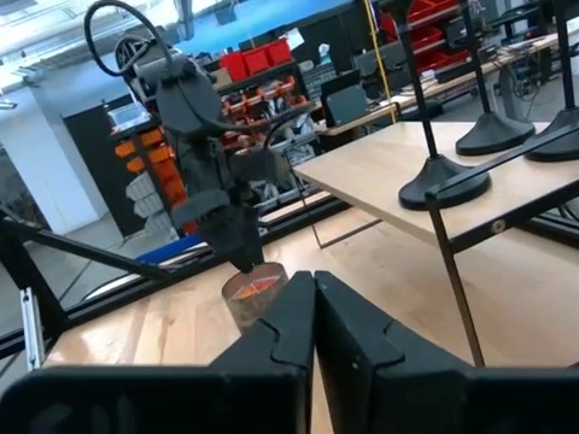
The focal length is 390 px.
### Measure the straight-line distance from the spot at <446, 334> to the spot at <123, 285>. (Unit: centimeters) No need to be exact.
~64 cm

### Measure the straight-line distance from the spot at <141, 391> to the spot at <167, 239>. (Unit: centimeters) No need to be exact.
~313 cm

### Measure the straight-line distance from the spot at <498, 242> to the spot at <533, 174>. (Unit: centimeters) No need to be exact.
~23 cm

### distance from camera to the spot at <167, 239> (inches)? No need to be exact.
Approximately 119 in.

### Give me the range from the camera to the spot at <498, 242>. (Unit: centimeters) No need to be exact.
50 cm.

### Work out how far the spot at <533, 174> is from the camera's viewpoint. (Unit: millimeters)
Looks like 291 mm.

